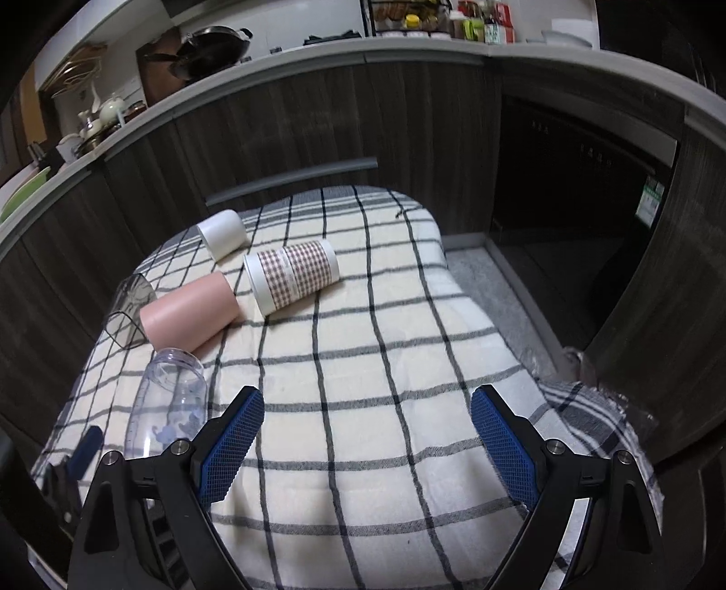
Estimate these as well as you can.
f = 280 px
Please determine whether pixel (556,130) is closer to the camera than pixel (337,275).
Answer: Nope
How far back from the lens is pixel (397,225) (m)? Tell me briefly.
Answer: Around 0.382m.
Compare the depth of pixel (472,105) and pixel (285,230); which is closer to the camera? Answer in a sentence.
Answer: The nearer one is pixel (285,230).
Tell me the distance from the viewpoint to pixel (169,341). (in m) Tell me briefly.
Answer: Somewhere near 0.225m.
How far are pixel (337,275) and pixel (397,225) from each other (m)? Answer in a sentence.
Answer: I get 0.142m.
